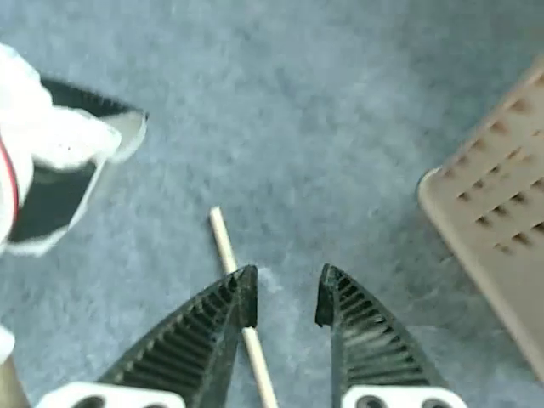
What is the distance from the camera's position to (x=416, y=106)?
0.900 feet

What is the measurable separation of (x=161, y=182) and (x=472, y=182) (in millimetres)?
173

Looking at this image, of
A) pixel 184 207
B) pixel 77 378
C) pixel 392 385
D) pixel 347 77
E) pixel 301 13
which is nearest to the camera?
pixel 392 385

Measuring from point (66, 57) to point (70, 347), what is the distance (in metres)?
0.192

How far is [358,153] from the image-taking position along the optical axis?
25.3 centimetres

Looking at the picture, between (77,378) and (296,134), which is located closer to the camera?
(77,378)

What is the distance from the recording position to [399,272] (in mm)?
221

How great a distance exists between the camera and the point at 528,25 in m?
0.323

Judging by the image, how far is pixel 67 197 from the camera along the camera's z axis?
0.130 m

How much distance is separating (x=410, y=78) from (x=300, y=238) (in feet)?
0.506

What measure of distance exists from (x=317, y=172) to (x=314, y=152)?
15 millimetres

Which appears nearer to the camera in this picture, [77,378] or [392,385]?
[392,385]

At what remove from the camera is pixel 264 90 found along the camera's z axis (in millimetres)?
269

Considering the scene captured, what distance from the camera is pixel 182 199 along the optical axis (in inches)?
8.95

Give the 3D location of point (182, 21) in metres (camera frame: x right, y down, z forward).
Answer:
(-0.075, -0.138, 0.290)

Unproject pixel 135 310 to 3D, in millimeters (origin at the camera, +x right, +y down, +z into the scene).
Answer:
(-76, 55, 200)

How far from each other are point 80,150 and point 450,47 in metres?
0.287

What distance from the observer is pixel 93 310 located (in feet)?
0.649

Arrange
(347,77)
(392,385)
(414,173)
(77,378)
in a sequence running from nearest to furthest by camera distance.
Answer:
(392,385), (77,378), (414,173), (347,77)

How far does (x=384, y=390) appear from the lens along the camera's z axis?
0.243 feet

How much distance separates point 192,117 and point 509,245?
0.198m

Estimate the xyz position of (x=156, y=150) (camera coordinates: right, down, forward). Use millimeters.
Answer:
(-78, -33, 240)

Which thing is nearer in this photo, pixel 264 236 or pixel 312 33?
pixel 264 236
